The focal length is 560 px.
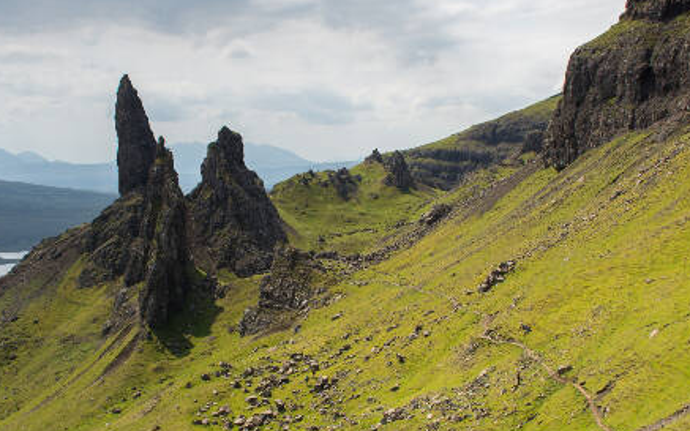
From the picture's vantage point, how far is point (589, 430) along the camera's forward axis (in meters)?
55.6

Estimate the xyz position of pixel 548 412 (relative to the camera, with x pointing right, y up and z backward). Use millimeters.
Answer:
(23644, -22886, -63402)

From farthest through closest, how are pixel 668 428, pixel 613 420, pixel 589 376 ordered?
1. pixel 589 376
2. pixel 613 420
3. pixel 668 428

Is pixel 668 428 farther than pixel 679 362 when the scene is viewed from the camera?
No

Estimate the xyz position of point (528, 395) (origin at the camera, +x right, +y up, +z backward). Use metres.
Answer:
(23.03, -22.61, -68.81)

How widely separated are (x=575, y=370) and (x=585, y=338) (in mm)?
6938

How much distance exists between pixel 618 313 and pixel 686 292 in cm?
890

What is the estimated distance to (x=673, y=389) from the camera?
2067 inches

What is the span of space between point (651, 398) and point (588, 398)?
28.3ft

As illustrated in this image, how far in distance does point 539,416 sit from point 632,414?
13144 millimetres

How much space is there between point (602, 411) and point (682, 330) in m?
12.7

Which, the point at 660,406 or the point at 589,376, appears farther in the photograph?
the point at 589,376

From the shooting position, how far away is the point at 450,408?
76.6 meters

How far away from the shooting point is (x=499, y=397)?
72.4 meters

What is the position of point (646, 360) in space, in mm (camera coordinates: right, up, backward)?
(32704, -15759, -59268)

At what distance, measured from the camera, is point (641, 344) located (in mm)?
62809

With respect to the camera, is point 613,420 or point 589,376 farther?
point 589,376

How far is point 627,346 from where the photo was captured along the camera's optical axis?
64676 mm

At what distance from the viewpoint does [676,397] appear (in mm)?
50871

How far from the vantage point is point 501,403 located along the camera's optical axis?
70.9 meters

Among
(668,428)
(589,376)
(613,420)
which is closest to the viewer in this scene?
(668,428)

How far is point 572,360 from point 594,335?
214 inches

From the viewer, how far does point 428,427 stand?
245 feet
